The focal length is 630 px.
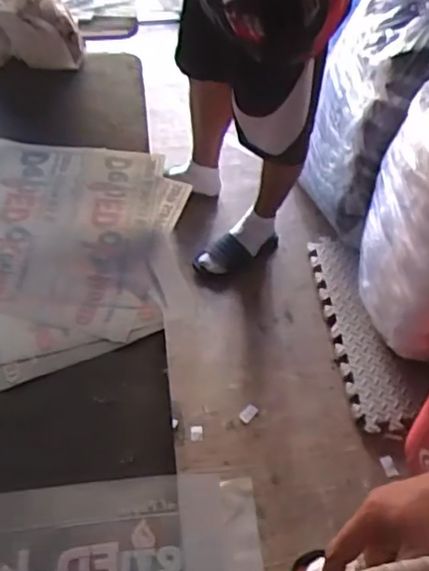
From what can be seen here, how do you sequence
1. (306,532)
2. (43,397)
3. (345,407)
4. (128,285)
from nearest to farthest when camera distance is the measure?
(43,397), (128,285), (306,532), (345,407)

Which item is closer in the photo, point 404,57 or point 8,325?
point 8,325

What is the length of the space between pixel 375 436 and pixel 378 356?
0.205 m

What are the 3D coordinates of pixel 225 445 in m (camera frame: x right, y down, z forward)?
(0.024, 0.355, 1.371)

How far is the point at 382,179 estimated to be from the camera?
1.517m

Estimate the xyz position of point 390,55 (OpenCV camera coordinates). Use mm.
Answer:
(444, -576, 1581)

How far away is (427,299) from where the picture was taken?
4.220 ft

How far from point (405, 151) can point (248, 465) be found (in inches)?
30.10

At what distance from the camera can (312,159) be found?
180.5 cm

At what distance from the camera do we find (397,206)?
4.604 feet

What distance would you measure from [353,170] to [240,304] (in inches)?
17.56

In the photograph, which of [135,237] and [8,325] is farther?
[135,237]

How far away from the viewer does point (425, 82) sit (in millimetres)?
1458

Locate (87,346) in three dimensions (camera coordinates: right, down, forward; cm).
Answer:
(-12.3, 6.0, 61.7)

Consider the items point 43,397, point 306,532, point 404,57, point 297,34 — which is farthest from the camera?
point 404,57

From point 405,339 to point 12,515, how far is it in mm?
1053

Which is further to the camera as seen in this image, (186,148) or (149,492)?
(186,148)

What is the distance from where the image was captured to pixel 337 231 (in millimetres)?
1705

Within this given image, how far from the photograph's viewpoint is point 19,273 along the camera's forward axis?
66.4 cm

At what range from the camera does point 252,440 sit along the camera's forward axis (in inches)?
54.51

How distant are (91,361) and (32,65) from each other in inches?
19.40

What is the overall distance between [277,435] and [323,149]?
828 mm

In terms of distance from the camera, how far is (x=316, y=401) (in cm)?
143.9
